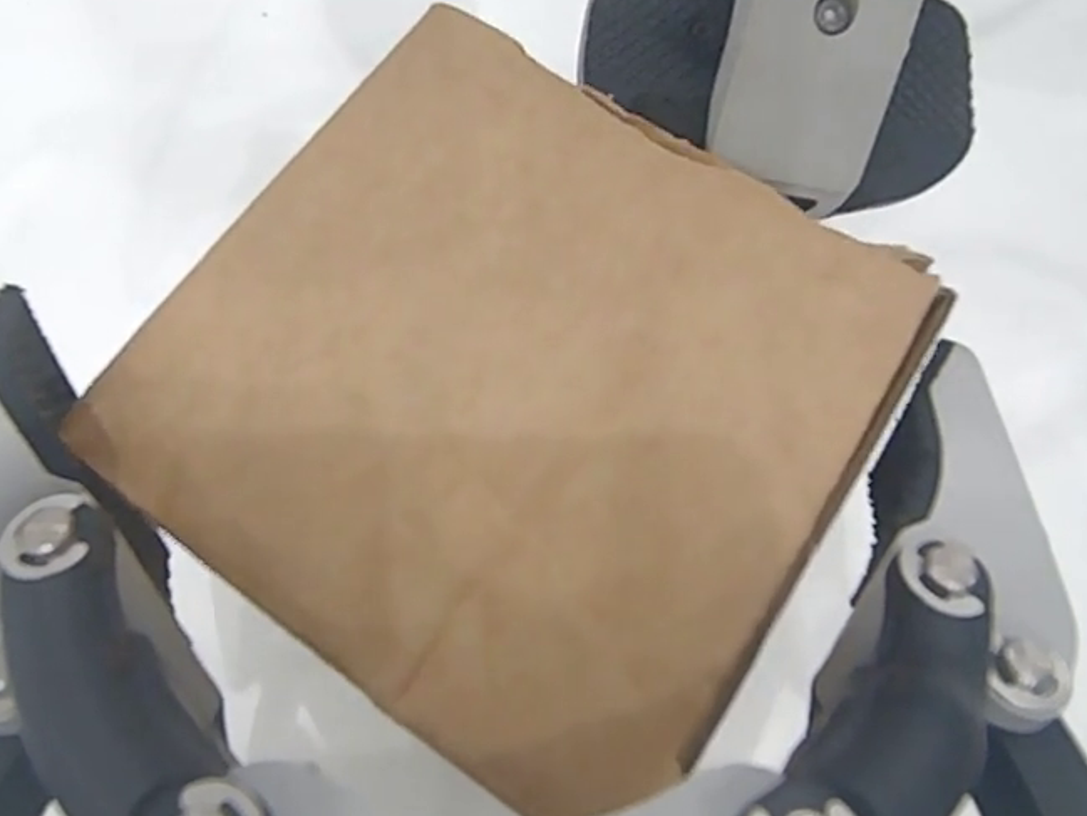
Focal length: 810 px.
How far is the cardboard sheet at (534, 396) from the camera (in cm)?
9.9
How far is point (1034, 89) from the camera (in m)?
0.212
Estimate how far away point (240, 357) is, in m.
0.095
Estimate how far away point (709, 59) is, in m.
0.116
